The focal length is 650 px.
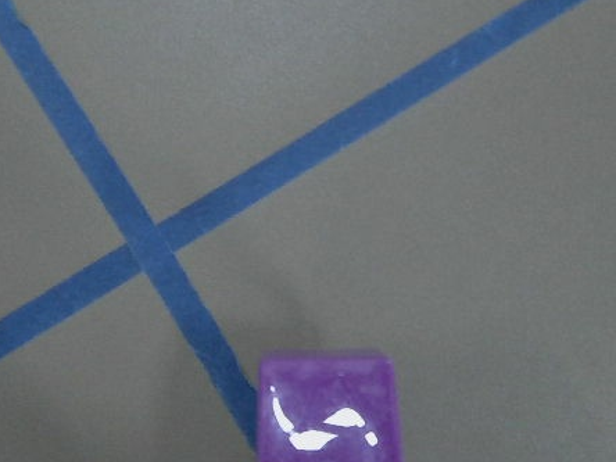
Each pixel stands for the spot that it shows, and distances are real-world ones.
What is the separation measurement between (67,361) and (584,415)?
0.151 meters

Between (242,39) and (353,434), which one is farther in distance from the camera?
(242,39)

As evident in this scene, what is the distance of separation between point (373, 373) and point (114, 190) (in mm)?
96

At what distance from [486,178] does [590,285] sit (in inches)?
1.74

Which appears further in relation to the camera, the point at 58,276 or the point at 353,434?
the point at 58,276

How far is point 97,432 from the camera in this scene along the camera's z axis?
181mm

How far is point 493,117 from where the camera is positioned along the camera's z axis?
0.201m

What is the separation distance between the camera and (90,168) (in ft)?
0.628

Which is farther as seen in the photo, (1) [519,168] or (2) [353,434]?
(1) [519,168]

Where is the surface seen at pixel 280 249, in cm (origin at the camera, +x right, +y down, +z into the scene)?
(-0.8, 0.5, 19.2)

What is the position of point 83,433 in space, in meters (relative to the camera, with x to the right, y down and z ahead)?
(-0.064, 0.058, 0.181)

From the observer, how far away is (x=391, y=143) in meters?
0.198

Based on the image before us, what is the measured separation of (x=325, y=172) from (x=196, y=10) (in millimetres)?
65

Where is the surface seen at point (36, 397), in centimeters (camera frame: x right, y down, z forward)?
(-7.8, 4.8, 18.1)

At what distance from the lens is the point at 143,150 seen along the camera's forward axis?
0.634 ft

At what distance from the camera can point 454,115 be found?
0.658 feet

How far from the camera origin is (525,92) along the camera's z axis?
20.3 centimetres

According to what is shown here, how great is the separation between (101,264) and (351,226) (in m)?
0.075

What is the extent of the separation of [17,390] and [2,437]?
0.045 feet

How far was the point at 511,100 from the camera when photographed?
0.202m

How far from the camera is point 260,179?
19.4 centimetres
